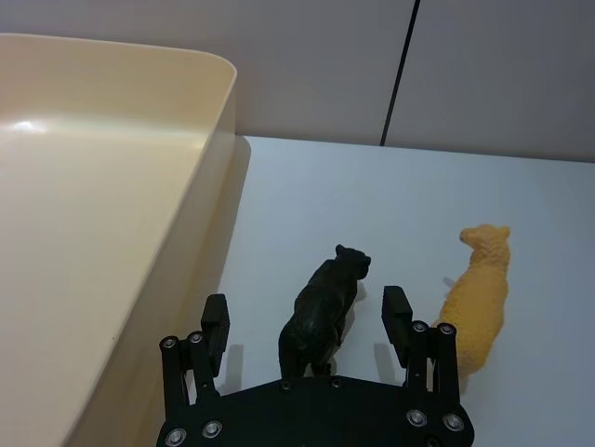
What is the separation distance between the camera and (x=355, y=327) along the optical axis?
23.9 cm

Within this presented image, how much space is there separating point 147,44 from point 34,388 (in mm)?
291

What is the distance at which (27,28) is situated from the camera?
32.9cm

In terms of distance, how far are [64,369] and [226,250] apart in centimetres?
12.1

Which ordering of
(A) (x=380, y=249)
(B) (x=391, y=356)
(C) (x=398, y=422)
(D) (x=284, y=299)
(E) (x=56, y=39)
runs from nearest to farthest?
(C) (x=398, y=422)
(B) (x=391, y=356)
(D) (x=284, y=299)
(A) (x=380, y=249)
(E) (x=56, y=39)

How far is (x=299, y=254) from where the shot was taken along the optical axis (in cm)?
27.6

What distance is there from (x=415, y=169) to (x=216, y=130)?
0.690ft

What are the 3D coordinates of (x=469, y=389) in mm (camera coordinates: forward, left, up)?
(211, -100, -97)

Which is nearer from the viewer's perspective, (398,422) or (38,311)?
(398,422)

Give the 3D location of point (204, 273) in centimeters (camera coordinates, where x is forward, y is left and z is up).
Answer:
(25.6, 6.6, -3.5)

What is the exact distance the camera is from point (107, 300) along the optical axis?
0.781 ft

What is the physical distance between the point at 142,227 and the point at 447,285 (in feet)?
0.774

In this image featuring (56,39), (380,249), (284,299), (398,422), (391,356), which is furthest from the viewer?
(56,39)

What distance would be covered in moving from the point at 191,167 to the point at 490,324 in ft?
0.911

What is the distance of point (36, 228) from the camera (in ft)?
0.902

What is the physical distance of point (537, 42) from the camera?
12.89 inches

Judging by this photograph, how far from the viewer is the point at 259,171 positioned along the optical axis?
0.340m

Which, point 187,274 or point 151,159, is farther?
point 151,159

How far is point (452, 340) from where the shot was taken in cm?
14.6

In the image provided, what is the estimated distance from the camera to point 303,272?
0.264 m

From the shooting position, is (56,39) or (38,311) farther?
(56,39)

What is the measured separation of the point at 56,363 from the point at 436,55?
38.0 centimetres

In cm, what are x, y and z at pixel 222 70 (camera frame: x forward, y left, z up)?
(32.8, 6.9, 13.8)
